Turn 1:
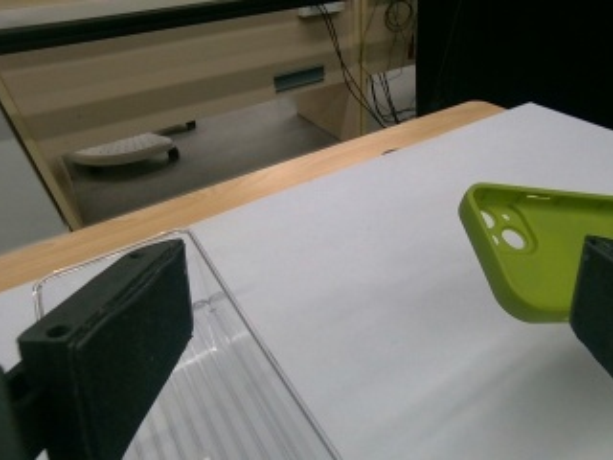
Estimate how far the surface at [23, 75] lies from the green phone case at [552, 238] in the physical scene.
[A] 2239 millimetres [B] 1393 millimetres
B
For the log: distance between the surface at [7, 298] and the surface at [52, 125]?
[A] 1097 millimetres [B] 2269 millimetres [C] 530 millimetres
A
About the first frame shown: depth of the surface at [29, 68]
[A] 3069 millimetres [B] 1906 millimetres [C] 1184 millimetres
C
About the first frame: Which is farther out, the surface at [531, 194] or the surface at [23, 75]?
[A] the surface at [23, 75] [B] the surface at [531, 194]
A
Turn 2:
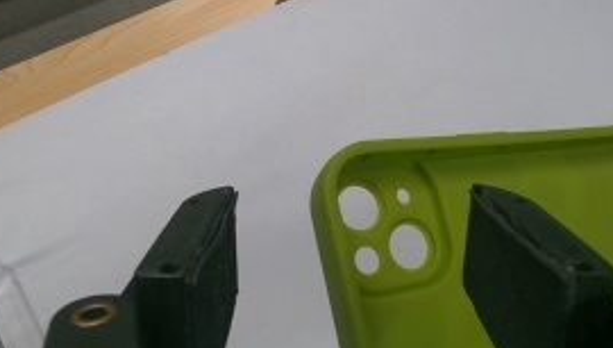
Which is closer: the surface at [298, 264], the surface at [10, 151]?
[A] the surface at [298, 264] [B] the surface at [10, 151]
A
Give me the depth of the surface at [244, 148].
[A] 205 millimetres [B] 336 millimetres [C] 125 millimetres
B
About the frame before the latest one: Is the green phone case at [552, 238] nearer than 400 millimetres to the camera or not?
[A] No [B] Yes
B
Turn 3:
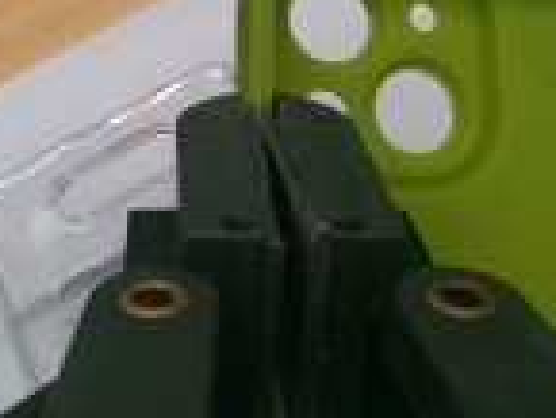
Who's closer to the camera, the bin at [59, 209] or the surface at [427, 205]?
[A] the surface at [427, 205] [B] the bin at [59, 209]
A
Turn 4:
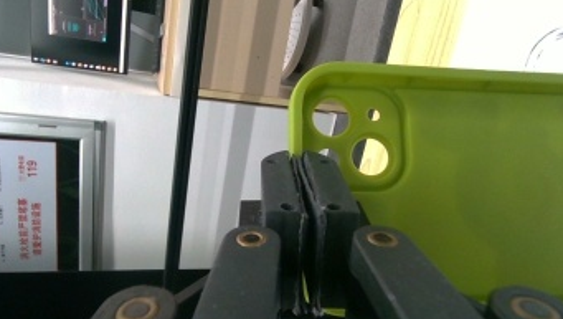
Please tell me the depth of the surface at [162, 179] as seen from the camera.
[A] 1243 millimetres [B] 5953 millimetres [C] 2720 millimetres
A
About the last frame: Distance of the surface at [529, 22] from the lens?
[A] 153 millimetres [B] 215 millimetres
B
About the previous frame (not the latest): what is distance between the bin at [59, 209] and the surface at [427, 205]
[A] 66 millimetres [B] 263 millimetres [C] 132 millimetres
B
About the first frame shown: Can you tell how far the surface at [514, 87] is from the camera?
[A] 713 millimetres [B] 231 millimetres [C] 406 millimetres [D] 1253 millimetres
D
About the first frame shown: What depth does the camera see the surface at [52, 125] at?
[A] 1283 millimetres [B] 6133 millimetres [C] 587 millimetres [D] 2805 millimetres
A
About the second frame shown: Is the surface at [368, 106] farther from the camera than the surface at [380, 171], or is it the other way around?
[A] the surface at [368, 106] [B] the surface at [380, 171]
A
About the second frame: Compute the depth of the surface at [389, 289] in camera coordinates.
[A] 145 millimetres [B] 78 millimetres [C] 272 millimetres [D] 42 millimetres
A
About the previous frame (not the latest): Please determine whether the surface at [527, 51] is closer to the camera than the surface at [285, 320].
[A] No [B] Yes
A
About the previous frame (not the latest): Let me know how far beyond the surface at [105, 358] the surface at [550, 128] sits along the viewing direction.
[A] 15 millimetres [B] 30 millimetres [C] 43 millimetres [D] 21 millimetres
C
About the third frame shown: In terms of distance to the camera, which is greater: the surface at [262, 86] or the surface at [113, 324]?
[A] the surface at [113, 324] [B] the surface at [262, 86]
B
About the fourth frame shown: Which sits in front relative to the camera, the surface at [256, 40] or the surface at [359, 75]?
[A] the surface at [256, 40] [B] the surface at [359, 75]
B
